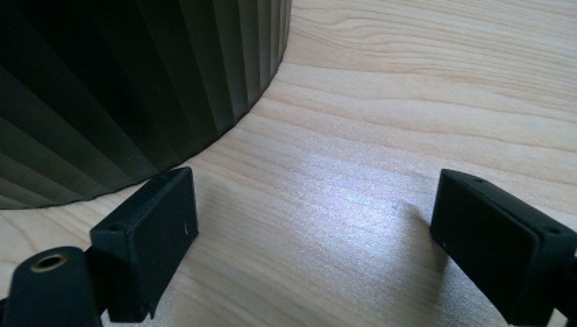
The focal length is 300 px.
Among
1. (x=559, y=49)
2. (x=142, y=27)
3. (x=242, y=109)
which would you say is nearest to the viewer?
(x=142, y=27)

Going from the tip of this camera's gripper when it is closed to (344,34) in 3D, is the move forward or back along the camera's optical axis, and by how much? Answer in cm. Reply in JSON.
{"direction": "forward", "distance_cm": 3.6}

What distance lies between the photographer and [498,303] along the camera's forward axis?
66mm

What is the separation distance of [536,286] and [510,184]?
0.062m

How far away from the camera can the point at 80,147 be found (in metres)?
0.080

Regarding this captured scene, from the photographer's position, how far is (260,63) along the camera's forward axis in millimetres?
112

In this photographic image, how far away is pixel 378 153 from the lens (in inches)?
4.53

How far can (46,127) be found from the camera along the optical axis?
70 millimetres

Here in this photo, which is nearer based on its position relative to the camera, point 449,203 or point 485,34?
point 449,203

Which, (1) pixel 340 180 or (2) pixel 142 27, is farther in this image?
(1) pixel 340 180

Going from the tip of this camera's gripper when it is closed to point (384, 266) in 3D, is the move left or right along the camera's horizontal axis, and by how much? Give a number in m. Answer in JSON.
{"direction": "right", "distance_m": 0.022}

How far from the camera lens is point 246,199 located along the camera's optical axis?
0.347 feet

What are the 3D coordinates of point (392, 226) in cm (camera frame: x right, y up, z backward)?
(3.6, -2.2, -10.1)

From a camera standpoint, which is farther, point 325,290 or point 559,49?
point 559,49

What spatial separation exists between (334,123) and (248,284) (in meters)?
0.069

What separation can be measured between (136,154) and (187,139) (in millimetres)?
17

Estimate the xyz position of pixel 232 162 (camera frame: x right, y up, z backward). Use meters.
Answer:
(-0.021, 0.000, -0.113)

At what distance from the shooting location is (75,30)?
0.056 meters

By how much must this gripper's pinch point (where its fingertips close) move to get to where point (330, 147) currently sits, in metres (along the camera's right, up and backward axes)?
(0.008, 0.013, -0.004)

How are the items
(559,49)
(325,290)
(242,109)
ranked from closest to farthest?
(325,290) < (242,109) < (559,49)

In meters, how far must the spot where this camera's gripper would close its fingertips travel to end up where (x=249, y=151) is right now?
0.026

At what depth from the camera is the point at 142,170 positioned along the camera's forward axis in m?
0.102

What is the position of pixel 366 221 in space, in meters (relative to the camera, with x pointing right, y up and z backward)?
(0.027, -0.020, -0.102)

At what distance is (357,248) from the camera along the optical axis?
0.098 m

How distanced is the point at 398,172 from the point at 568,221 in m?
0.059

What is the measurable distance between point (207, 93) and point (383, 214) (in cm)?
7.2

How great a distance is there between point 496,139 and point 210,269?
119 mm
